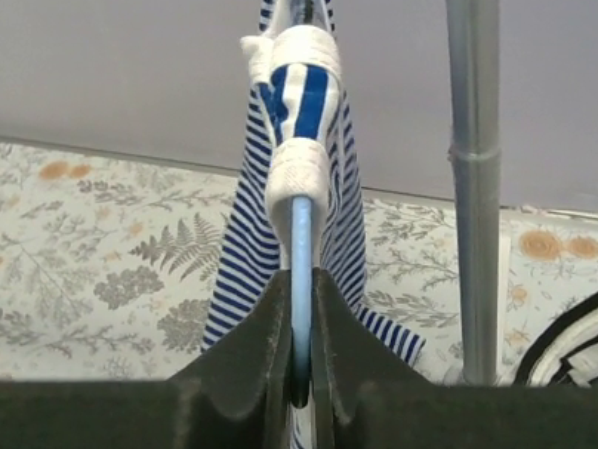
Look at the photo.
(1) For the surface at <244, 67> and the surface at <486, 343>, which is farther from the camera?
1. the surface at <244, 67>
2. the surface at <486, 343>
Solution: 1. the surface at <244, 67>
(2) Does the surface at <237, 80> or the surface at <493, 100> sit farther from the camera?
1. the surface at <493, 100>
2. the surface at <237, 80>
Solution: 2. the surface at <237, 80>
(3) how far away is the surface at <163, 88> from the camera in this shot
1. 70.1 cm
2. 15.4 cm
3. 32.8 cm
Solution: 1. 70.1 cm
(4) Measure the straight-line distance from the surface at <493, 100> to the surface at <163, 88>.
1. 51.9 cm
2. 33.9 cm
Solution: 1. 51.9 cm
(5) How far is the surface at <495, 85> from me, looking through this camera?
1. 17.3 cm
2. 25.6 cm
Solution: 2. 25.6 cm
